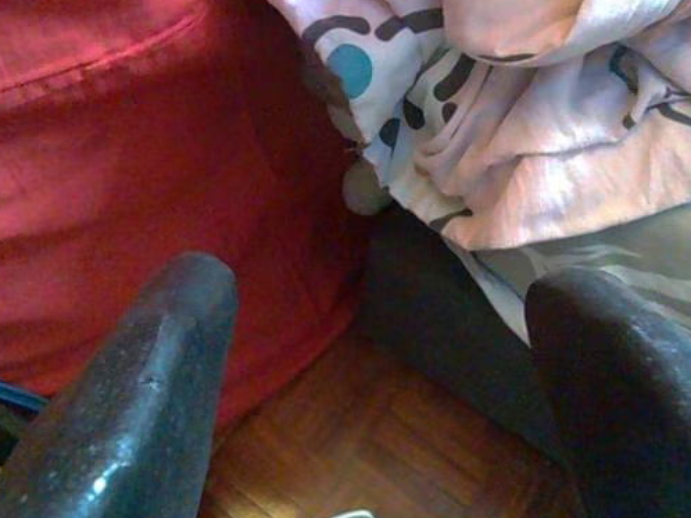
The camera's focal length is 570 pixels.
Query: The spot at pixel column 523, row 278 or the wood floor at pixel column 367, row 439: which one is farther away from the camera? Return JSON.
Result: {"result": "wood floor at pixel column 367, row 439"}
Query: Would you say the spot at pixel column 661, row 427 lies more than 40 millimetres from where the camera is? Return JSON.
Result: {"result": true}
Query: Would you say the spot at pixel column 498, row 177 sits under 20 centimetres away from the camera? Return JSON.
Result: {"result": false}
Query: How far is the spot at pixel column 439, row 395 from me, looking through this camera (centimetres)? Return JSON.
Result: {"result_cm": 61.8}
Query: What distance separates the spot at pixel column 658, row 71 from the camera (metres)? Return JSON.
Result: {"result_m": 0.261}
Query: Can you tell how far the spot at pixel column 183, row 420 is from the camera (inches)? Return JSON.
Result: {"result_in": 2.7}
